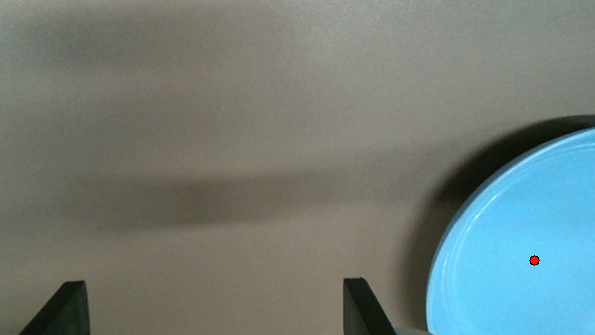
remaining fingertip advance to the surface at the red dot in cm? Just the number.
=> 9.0
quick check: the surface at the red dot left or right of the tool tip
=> right
